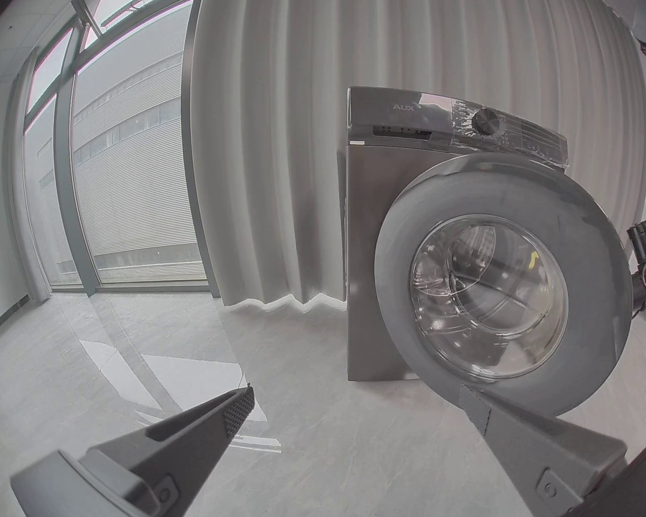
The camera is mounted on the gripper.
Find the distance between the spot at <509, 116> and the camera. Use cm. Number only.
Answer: 34.3
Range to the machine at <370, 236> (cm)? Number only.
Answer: 49.1
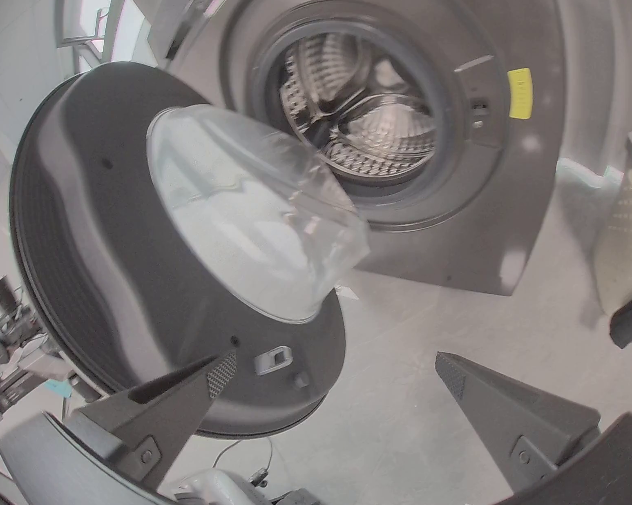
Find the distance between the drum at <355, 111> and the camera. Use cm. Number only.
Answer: 53.6
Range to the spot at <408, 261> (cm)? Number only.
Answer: 50.7
